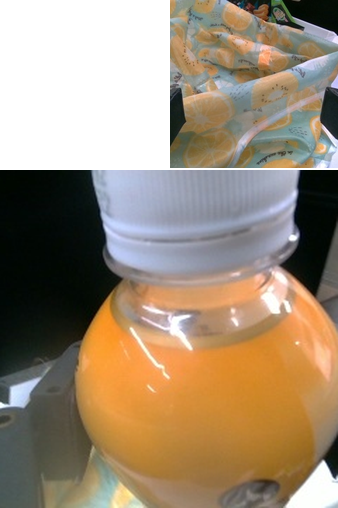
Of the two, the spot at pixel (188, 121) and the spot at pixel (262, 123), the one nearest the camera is the spot at pixel (188, 121).
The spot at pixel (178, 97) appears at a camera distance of 0.074 m.
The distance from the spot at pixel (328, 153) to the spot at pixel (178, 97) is 0.203 m.
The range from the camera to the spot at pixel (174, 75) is 0.121 m.
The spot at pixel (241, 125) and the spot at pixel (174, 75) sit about 0.072 m from each other.
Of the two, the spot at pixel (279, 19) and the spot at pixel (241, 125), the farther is the spot at pixel (279, 19).
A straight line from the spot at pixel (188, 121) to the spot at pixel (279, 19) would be 0.453 m long.
